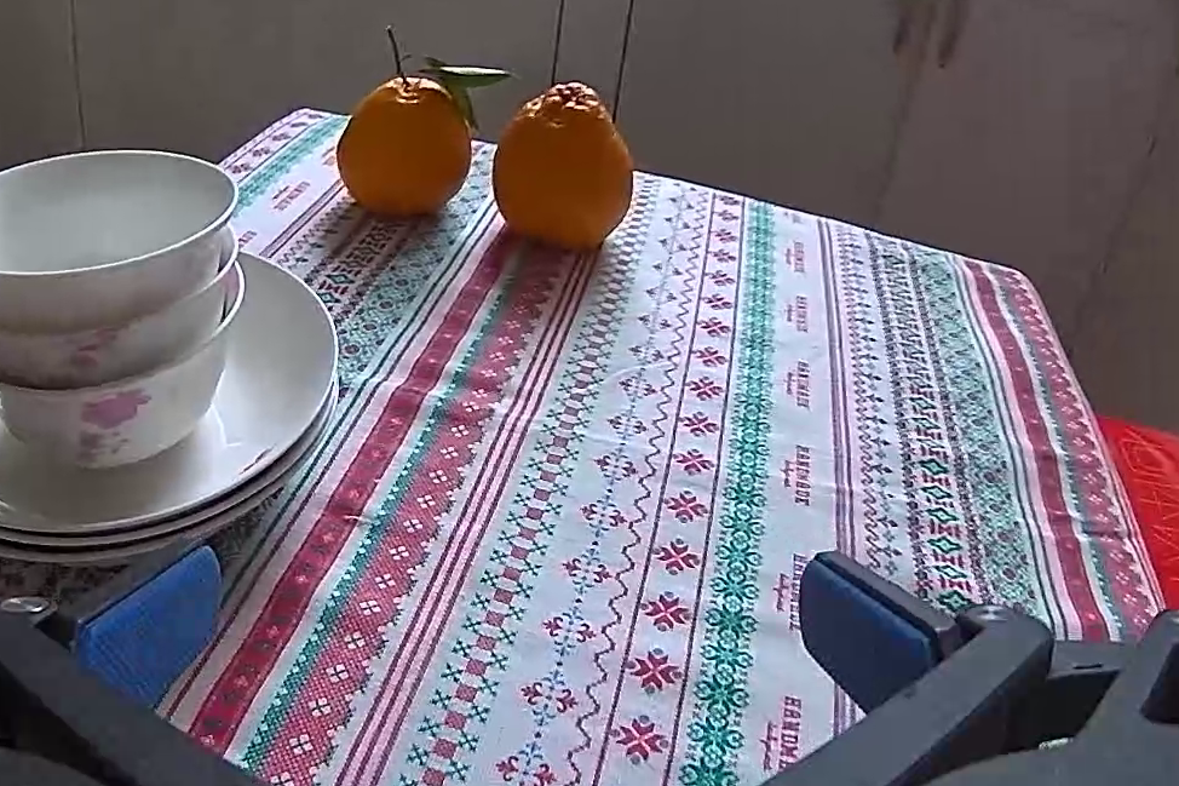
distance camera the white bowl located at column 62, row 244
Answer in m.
The camera is 0.309 m from the white bowl located at column 62, row 244.

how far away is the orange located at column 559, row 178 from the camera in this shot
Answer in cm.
49.0 cm or so.

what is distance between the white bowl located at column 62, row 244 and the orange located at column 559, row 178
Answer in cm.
Approximately 27.1 cm.

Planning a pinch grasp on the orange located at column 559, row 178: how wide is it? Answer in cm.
7.9 cm

